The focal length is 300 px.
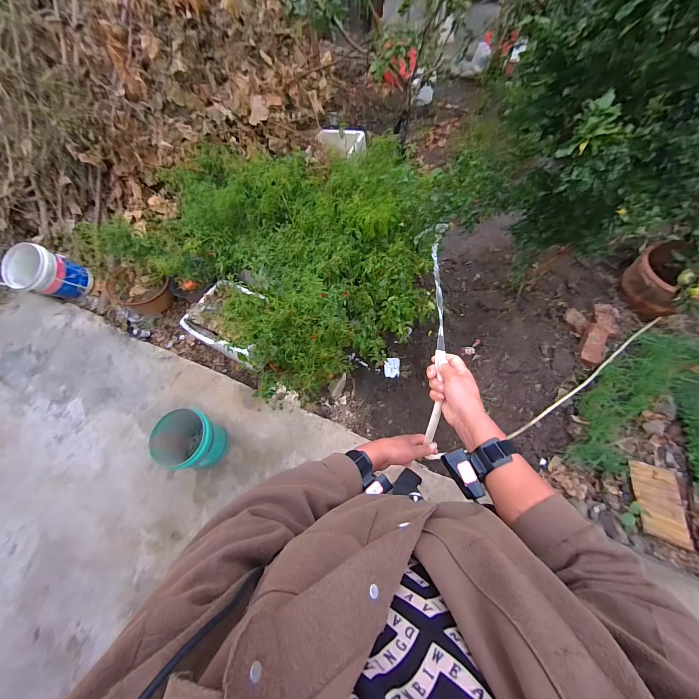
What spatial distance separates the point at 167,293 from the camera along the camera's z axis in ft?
6.85

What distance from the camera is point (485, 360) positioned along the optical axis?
1626mm

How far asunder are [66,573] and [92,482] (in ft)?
1.22

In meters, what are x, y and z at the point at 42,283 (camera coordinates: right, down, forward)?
(-1.998, -0.429, 1.924)

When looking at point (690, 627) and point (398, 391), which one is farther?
point (398, 391)

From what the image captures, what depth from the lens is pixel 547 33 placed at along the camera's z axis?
0.73m

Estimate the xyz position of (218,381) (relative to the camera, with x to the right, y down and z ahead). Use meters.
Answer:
(-0.741, 0.181, 1.669)

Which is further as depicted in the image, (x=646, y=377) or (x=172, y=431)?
(x=646, y=377)

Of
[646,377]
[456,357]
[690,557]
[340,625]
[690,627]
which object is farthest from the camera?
[646,377]

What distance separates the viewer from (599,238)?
1133 mm

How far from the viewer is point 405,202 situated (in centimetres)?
136.8

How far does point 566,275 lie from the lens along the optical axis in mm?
1976

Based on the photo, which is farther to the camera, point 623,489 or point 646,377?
point 646,377

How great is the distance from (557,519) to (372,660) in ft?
0.94

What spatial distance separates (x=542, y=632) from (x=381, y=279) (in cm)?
136.0

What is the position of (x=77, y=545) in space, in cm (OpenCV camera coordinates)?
(-124.7, 89.9, 135.8)

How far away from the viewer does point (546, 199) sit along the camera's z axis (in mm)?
1234

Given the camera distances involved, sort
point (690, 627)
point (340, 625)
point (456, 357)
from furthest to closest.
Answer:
point (456, 357) > point (690, 627) > point (340, 625)

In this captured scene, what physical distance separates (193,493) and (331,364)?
905mm

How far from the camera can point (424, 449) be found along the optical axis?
577 mm

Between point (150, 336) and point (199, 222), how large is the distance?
0.85m

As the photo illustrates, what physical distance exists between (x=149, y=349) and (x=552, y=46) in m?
2.15

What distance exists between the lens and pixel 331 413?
1.70m
